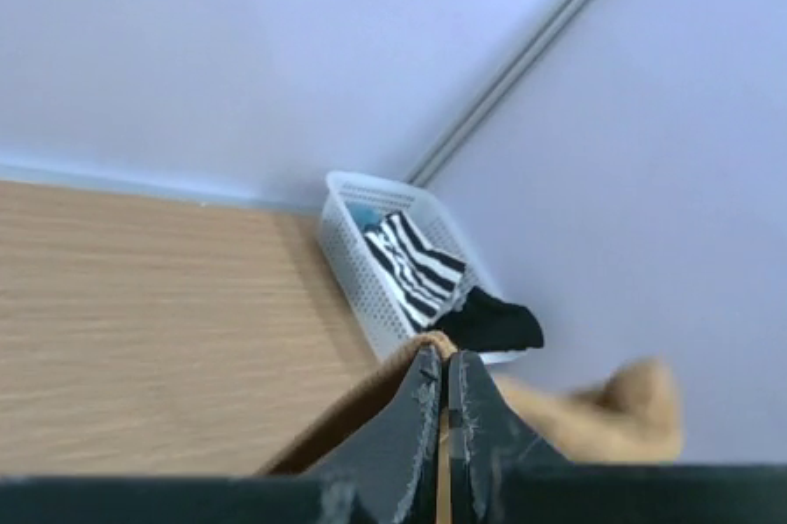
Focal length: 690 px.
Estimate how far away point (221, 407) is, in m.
0.753
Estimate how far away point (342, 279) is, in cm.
101.2
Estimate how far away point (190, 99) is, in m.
0.843
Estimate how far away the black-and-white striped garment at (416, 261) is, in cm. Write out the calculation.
True span ~ 17.8 cm
Opposite edges: (387, 218), (448, 308)
Span in the image = sqrt((448 - 387)**2 + (308 - 218)**2) = 109 px
Depth = focal length * true span / span in the image = 690 * 17.8 / 109 = 112.7 cm
